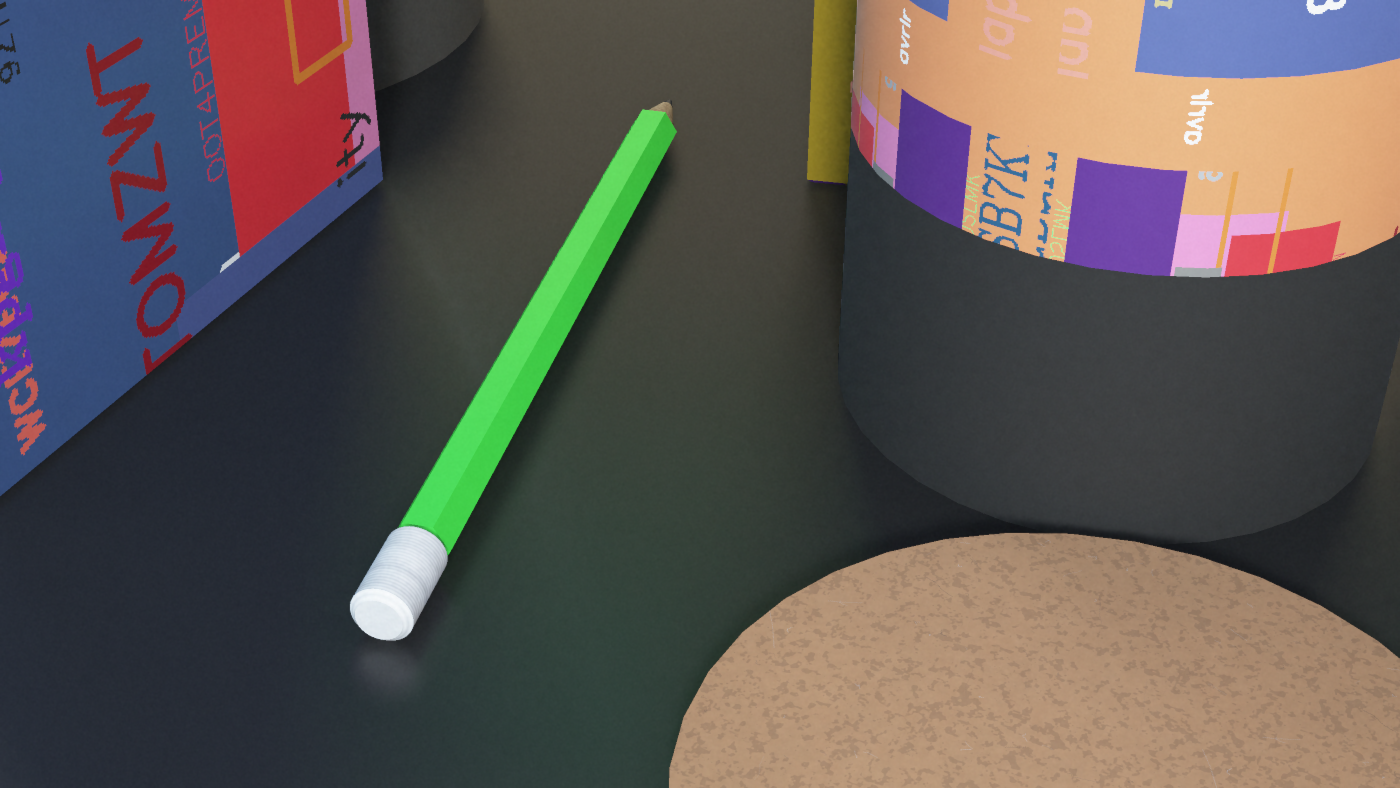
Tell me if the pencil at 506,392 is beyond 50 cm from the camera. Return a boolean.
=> false
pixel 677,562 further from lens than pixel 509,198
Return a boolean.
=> false
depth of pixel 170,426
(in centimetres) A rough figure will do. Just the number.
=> 27
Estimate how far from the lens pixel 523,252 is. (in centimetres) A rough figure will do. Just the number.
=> 31
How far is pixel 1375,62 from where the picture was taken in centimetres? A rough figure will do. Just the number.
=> 22
